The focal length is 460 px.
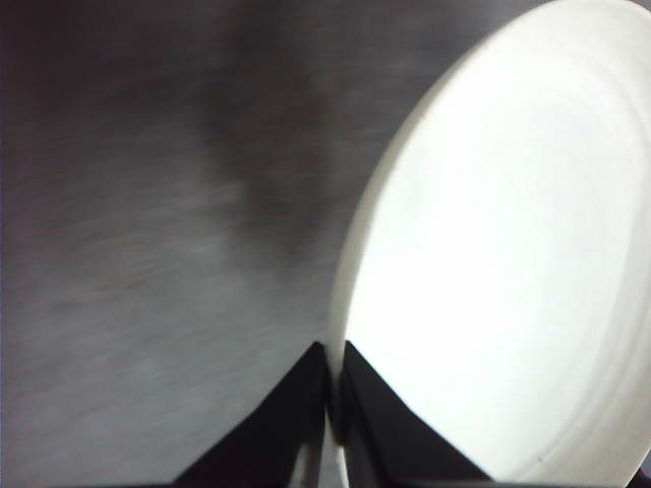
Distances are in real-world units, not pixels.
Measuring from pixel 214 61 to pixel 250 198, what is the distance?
6.7cm

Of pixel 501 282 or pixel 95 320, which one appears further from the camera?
pixel 95 320

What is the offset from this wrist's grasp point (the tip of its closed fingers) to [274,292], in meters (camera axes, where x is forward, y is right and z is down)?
(0.128, -0.033, -0.004)

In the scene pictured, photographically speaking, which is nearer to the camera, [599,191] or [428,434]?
[428,434]

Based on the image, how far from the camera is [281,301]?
0.254 meters

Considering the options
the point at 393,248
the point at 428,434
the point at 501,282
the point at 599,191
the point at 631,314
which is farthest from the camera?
the point at 631,314

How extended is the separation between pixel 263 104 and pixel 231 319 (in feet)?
0.367

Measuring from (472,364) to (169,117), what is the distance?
0.168m

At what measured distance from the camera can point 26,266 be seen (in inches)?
7.42

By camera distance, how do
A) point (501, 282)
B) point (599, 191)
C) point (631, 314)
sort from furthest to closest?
1. point (631, 314)
2. point (599, 191)
3. point (501, 282)

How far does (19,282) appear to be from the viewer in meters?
0.188

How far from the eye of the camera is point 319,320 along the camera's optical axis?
0.269 m

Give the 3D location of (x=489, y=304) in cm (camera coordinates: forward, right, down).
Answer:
(17.4, 5.9, 2.3)

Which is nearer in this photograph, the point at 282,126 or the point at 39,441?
the point at 39,441

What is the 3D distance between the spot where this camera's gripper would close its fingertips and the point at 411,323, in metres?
0.034

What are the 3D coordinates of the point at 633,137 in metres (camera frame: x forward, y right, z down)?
(0.197, 0.127, -0.045)

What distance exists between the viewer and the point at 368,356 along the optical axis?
13.6cm

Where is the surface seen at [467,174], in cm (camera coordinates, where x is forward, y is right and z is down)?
(14.5, 4.2, -2.2)

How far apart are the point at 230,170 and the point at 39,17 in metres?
0.096

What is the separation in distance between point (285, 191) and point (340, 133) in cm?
4.8

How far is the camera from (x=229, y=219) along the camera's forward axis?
9.15 inches

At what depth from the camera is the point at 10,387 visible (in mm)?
190

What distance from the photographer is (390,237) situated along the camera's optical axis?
133 mm

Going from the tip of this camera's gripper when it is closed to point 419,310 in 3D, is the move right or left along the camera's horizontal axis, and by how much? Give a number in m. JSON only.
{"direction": "right", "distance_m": 0.027}

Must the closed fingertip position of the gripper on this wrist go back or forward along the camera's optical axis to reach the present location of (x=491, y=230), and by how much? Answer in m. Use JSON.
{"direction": "forward", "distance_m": 0.038}

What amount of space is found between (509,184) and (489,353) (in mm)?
67

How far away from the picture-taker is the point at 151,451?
0.225m
